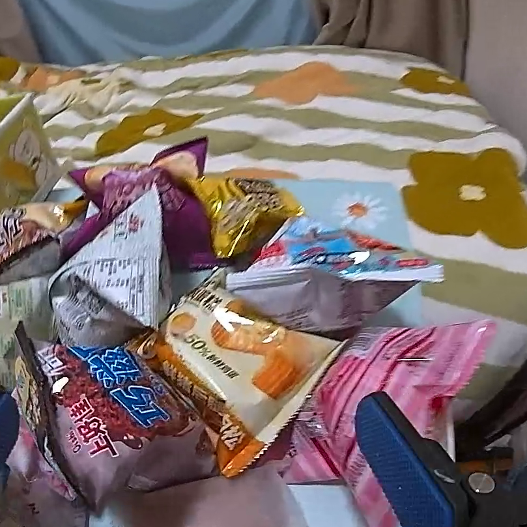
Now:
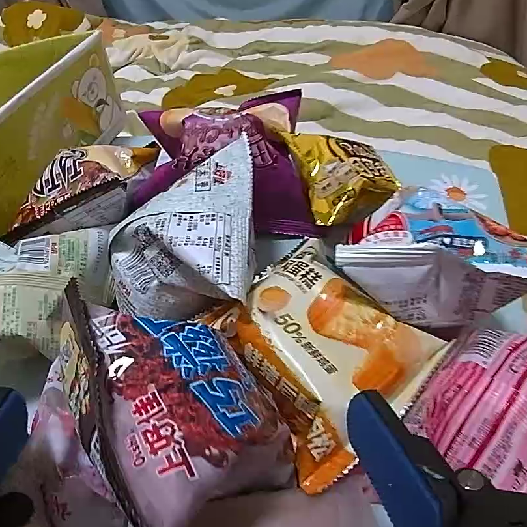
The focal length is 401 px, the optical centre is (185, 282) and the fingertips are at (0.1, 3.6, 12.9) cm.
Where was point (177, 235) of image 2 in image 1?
[100, 279]
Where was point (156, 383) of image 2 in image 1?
[85, 393]
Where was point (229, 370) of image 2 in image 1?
[142, 380]
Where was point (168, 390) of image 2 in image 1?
[94, 396]
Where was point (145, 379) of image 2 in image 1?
[78, 391]
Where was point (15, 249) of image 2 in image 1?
out of view
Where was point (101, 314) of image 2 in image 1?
[43, 347]
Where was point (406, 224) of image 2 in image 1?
[286, 249]
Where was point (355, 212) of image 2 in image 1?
[256, 241]
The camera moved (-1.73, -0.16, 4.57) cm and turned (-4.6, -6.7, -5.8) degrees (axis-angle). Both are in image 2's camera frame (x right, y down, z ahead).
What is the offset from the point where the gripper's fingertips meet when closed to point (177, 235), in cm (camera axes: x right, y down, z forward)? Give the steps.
Match in image 1: (100, 279)
Lens distortion: small
Without the rotation = (100, 279) rotated by (4.6, 6.7, 5.8) degrees = (150, 241)
Parallax in x = 150 - 177 = -27 px
Pixels from centre = 150 - 185 = -35 px
Depth = (focal length * move right - pixels from centre * move ahead) / parallax = (401 * (-1.73) - (-35) * 4.57) / (-27) = (-693.73 - (-159.95)) / (-27) = -533.78 / (-27) = 19.8 cm
Right of the camera = (x - centre x) * depth / focal length = (177 - 185) * 19.8 / 401 = -0.4 cm
Down from the camera = (y - centre y) * depth / focal length = (235 - 282) * 19.8 / 401 = -2.3 cm
From the fingertips = (right, down, depth) - fingertips = (-0.4, -2.3, 19.8) - (0.1, 3.6, 12.9) = (-0.5, -5.9, 6.9) cm
Would the fingertips close on that exact spot? no
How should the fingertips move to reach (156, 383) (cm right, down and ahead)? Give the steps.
Match in image 1: (85, 393)
Lens distortion: too large to triangulate
Depth ≈ 12.3 cm
Right of the camera = (x - centre x) * depth / focal length = (156 - 185) * 12.3 / 401 = -0.9 cm
Down from the camera = (y - centre y) * depth / focal length = (383 - 282) * 12.3 / 401 = 3.1 cm
From the fingertips = (right, down, depth) - fingertips = (-0.9, 3.1, 12.3) - (0.1, 3.6, 12.9) = (-1.0, -0.5, -0.6) cm
Would the fingertips close on that exact spot? yes
